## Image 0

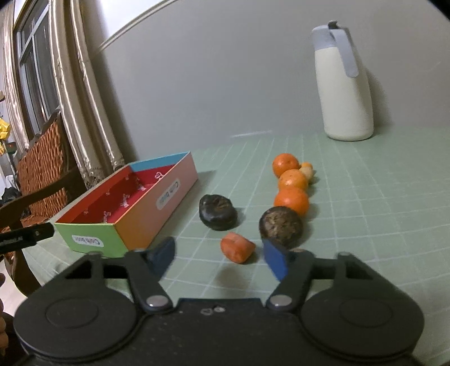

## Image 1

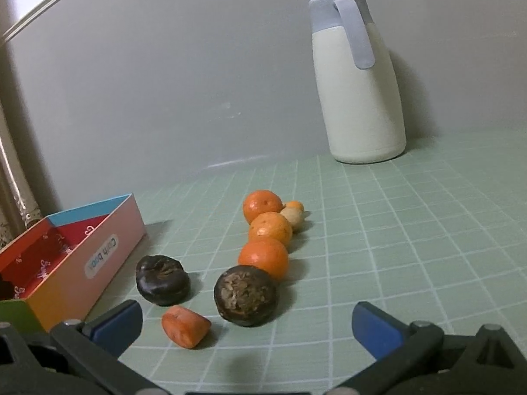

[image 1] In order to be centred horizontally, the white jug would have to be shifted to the left.
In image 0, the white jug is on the right.
